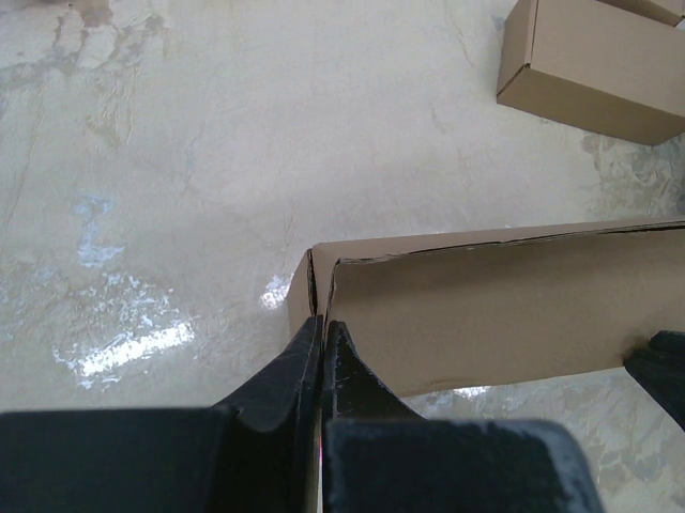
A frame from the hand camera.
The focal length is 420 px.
Camera view: the cardboard at (x=589, y=64) left or right of the gripper? -> right
how far forward must the claw go to be level with the cardboard at (x=589, y=64)
(in centimetres) -> 29.0 cm
